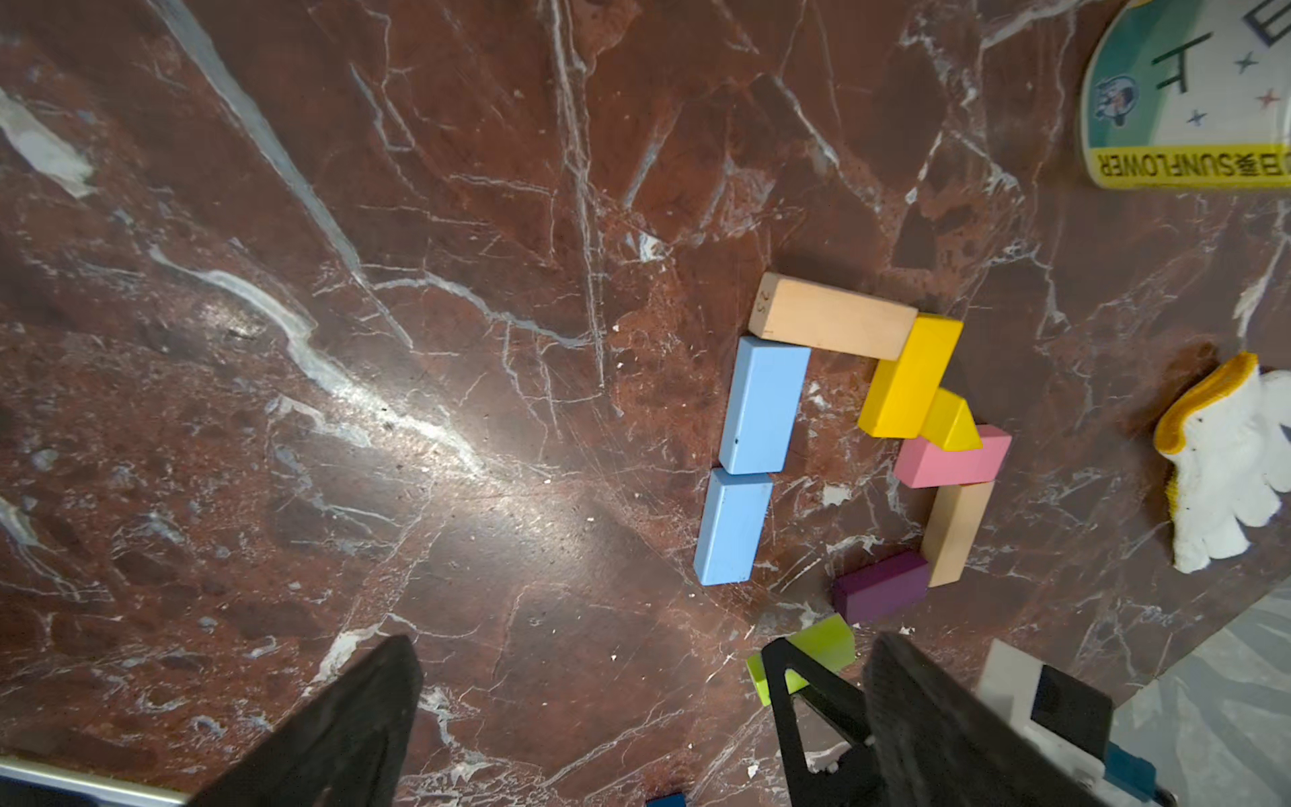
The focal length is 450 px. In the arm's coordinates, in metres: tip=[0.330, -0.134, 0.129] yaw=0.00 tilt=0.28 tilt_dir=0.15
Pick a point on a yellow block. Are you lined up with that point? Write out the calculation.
Yellow block: at (908, 379)
Spot straight below the gripper: (568, 409)
Gap right in the picture: about 0.165 m
Gap up in the picture: about 0.002 m
Picture right, in the arm's axes = (cos(yaw), sin(yaw)) = (cos(0.00), sin(0.00)) = (1.000, 0.000)
Picture up, in the arm's axes = (-sin(yaw), cos(yaw)) = (0.000, 1.000)
Move = gap right * picture right + gap up * picture up = 0.165 * (1.000, 0.000) + 0.002 * (0.000, 1.000) = (0.165, 0.002) m
Target = tip + move = (0.330, -0.134) + (0.165, 0.002) = (0.495, -0.132) m
Length of the move = sqrt(0.165^2 + 0.002^2) = 0.165 m
Lined up (within 0.02 m)? 0.165 >= 0.02, so no
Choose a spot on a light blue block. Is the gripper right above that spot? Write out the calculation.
Light blue block: at (760, 410)
Spot straight below the gripper: (568, 409)
Gap right in the picture: about 0.085 m
Gap up in the picture: about -0.004 m
Picture right, in the arm's axes = (cos(yaw), sin(yaw)) = (cos(0.00), sin(0.00)) = (1.000, 0.000)
Picture up, in the arm's axes = (-sin(yaw), cos(yaw)) = (0.000, 1.000)
Move = gap right * picture right + gap up * picture up = 0.085 * (1.000, 0.000) + (-0.004) * (0.000, 1.000) = (0.085, -0.004) m
Target = tip + move = (0.330, -0.134) + (0.085, -0.004) = (0.415, -0.138) m
Length of the move = sqrt(0.085^2 + (-0.004)^2) = 0.085 m
Lined up (within 0.02 m)? 0.085 >= 0.02, so no
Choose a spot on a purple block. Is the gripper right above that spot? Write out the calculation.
Purple block: at (871, 592)
Spot straight below the gripper: (568, 409)
Gap right in the picture: about 0.178 m
Gap up in the picture: about -0.135 m
Picture right, in the arm's axes = (cos(yaw), sin(yaw)) = (cos(0.00), sin(0.00)) = (1.000, 0.000)
Picture up, in the arm's axes = (-sin(yaw), cos(yaw)) = (0.000, 1.000)
Move = gap right * picture right + gap up * picture up = 0.178 * (1.000, 0.000) + (-0.135) * (0.000, 1.000) = (0.178, -0.135) m
Target = tip + move = (0.330, -0.134) + (0.178, -0.135) = (0.508, -0.269) m
Length of the move = sqrt(0.178^2 + (-0.135)^2) = 0.223 m
Lined up (within 0.02 m)? 0.223 >= 0.02, so no
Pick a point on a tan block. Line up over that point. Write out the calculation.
Tan block: at (813, 315)
Spot straight below the gripper: (568, 409)
Gap right in the picture: about 0.106 m
Gap up in the picture: about 0.036 m
Picture right, in the arm's axes = (cos(yaw), sin(yaw)) = (cos(0.00), sin(0.00)) = (1.000, 0.000)
Picture up, in the arm's axes = (-sin(yaw), cos(yaw)) = (0.000, 1.000)
Move = gap right * picture right + gap up * picture up = 0.106 * (1.000, 0.000) + 0.036 * (0.000, 1.000) = (0.106, 0.036) m
Target = tip + move = (0.330, -0.134) + (0.106, 0.036) = (0.436, -0.098) m
Length of the move = sqrt(0.106^2 + 0.036^2) = 0.112 m
Lined up already (within 0.02 m)? 0.112 >= 0.02, so no
